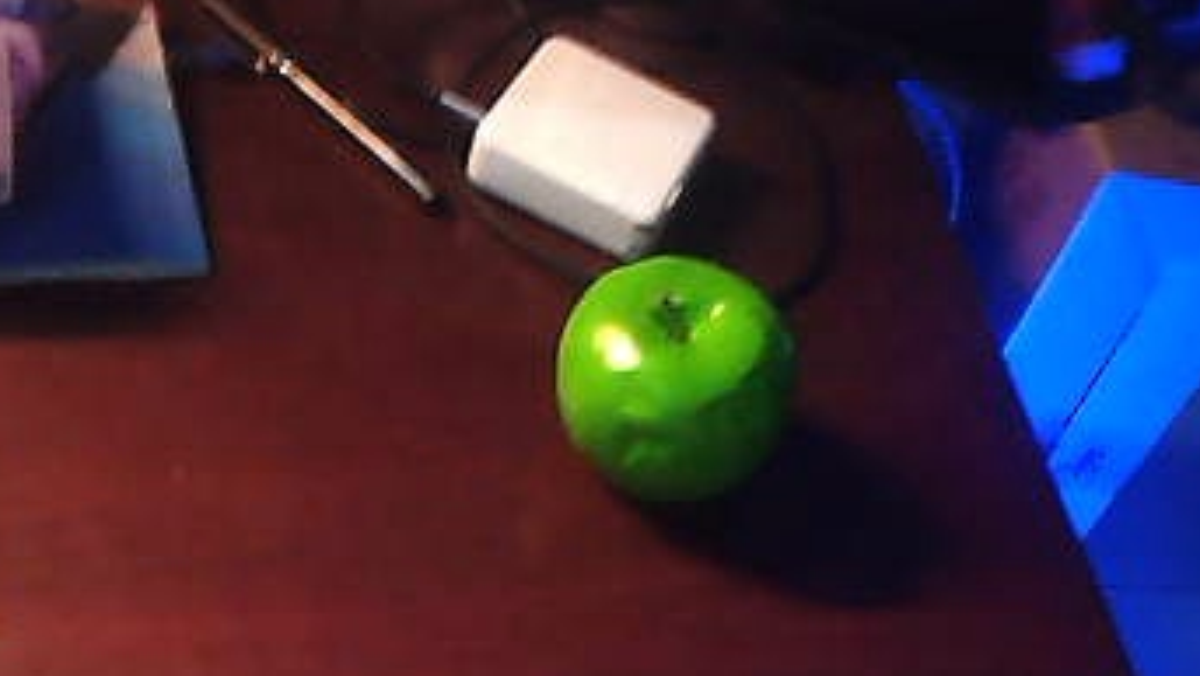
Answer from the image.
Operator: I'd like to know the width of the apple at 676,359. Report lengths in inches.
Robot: 3.1 in.
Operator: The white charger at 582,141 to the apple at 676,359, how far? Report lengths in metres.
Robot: 0.152 m.
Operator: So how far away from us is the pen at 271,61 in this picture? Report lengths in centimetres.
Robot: 64.1 cm.
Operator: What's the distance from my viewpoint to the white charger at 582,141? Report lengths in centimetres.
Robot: 62.4 cm.
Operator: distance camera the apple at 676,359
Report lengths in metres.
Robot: 0.513 m.
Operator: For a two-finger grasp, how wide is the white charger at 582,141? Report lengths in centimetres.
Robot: 8.0 cm.
